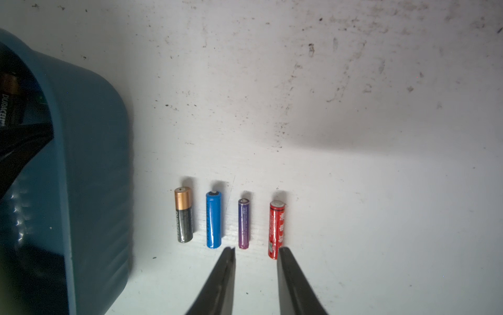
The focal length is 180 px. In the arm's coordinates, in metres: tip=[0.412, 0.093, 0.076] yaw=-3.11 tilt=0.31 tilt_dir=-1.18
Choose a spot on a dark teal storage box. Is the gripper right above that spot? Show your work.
Dark teal storage box: at (74, 180)
Where the gripper would land: (260, 202)
Error right in the image ≈ -0.109 m
Error up in the image ≈ 0.033 m
Image right, in the arm's axes = (cos(yaw), sin(yaw)) = (cos(-3.11), sin(-3.11)) = (-1.000, -0.032)
Image up, in the arm's axes = (-sin(yaw), cos(yaw)) = (0.032, -1.000)
Move = error right × image right + error up × image up = -0.109 × (-1.000, -0.032) + 0.033 × (0.032, -1.000) = (0.110, -0.030) m
Goal = tip + move = (0.412, 0.093) + (0.110, -0.030) = (0.522, 0.063) m
Length of the move = √(0.110² + (-0.030)²) = 0.114 m
Lined up (within 0.02 m)? 0.114 ≥ 0.02, so no
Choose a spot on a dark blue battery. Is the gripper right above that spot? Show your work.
Dark blue battery: at (213, 196)
Where the gripper would land: (260, 202)
Error right in the image ≈ -0.041 m
Error up in the image ≈ 0.007 m
Image right, in the arm's axes = (cos(yaw), sin(yaw)) = (cos(-3.11), sin(-3.11)) = (-1.000, -0.032)
Image up, in the arm's axes = (-sin(yaw), cos(yaw)) = (0.032, -1.000)
Move = error right × image right + error up × image up = -0.041 × (-1.000, -0.032) + 0.007 × (0.032, -1.000) = (0.041, -0.006) m
Goal = tip + move = (0.412, 0.093) + (0.041, -0.006) = (0.453, 0.087) m
Length of the move = √(0.041² + (-0.006)²) = 0.041 m
Lined up (within 0.02 m)? 0.041 ≥ 0.02, so no
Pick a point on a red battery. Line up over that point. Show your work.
Red battery: at (276, 212)
Where the gripper would land: (260, 202)
Error right in the image ≈ 0.015 m
Error up in the image ≈ -0.002 m
Image right, in the arm's axes = (cos(yaw), sin(yaw)) = (cos(-3.11), sin(-3.11)) = (-1.000, -0.032)
Image up, in the arm's axes = (-sin(yaw), cos(yaw)) = (0.032, -1.000)
Move = error right × image right + error up × image up = 0.015 × (-1.000, -0.032) + (-0.002) × (0.032, -1.000) = (-0.015, 0.002) m
Goal = tip + move = (0.412, 0.093) + (-0.015, 0.002) = (0.397, 0.095) m
Length of the move = √((-0.015)² + 0.002²) = 0.015 m
Lined up to begin with (within 0.02 m)? 0.015 < 0.02, so yes
